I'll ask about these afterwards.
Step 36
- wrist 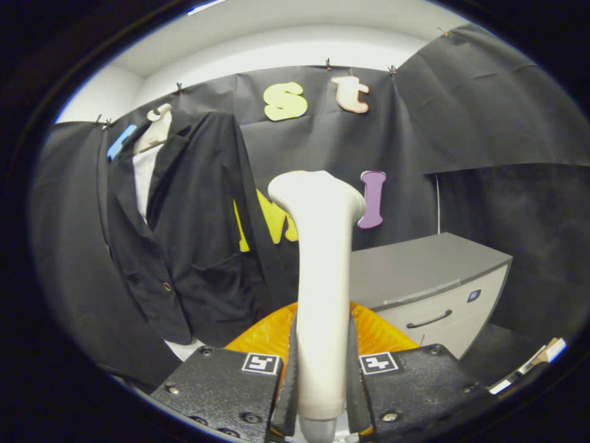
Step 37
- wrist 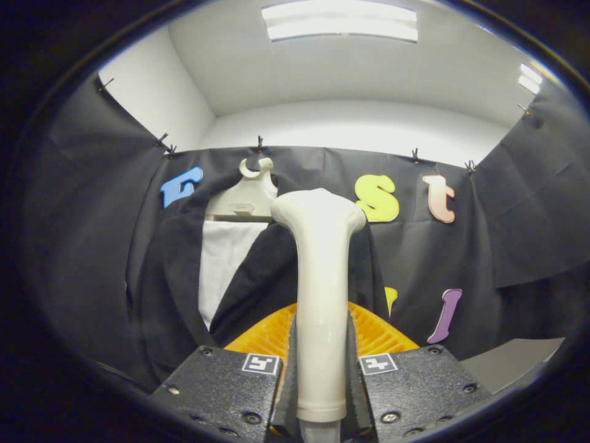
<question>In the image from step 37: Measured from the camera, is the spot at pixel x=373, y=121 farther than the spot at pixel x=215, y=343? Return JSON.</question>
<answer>{"result": true}</answer>
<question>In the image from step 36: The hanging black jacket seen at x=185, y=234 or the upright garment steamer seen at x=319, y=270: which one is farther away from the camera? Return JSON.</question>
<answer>{"result": "hanging black jacket"}</answer>
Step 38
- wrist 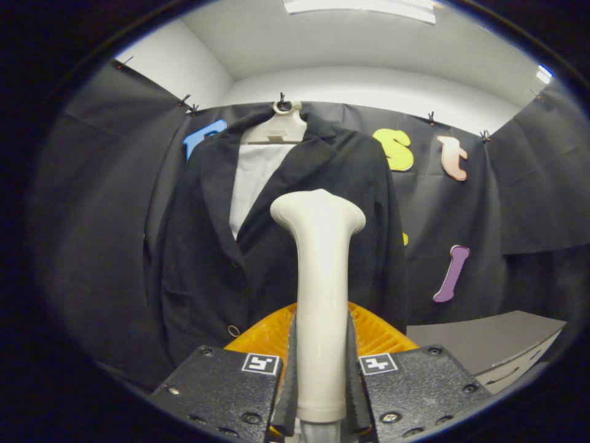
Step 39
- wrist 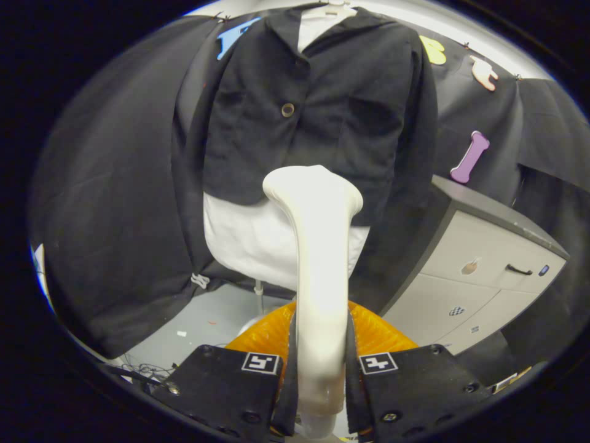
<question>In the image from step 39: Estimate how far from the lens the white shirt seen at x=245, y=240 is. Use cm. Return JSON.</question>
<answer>{"result_cm": 37}</answer>
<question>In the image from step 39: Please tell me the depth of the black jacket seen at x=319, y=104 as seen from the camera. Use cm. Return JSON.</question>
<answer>{"result_cm": 26}</answer>
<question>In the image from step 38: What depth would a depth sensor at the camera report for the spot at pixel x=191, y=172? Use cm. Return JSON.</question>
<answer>{"result_cm": 33}</answer>
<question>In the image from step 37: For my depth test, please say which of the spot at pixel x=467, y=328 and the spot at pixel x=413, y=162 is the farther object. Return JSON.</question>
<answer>{"result": "spot at pixel x=413, y=162"}</answer>
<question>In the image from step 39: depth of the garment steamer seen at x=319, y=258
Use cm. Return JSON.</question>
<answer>{"result_cm": 13}</answer>
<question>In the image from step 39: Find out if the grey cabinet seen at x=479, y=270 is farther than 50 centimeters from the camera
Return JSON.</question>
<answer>{"result": false}</answer>
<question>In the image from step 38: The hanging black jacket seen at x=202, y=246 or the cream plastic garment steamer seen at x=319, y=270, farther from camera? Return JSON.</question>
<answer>{"result": "hanging black jacket"}</answer>
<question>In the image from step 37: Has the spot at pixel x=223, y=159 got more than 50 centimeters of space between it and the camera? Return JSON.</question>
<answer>{"result": true}</answer>
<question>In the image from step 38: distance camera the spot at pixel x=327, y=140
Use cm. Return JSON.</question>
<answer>{"result_cm": 32}</answer>
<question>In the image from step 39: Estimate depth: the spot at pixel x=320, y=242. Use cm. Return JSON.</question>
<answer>{"result_cm": 13}</answer>
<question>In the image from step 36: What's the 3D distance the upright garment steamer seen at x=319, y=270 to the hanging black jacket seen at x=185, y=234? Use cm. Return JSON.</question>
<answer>{"result_cm": 33}</answer>
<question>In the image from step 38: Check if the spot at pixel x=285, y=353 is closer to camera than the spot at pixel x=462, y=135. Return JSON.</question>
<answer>{"result": true}</answer>
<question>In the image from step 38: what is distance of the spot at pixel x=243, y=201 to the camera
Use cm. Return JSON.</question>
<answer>{"result_cm": 31}</answer>
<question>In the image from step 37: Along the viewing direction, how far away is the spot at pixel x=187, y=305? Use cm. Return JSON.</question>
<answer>{"result_cm": 21}</answer>
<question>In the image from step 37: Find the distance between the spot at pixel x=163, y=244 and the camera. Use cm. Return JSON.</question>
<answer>{"result_cm": 26}</answer>
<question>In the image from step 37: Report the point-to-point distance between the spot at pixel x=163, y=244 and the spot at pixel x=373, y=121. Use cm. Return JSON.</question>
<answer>{"result_cm": 160}</answer>
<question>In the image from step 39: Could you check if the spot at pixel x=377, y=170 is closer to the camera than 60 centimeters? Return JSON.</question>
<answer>{"result": true}</answer>
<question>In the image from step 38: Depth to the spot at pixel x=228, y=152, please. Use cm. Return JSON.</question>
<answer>{"result_cm": 33}</answer>
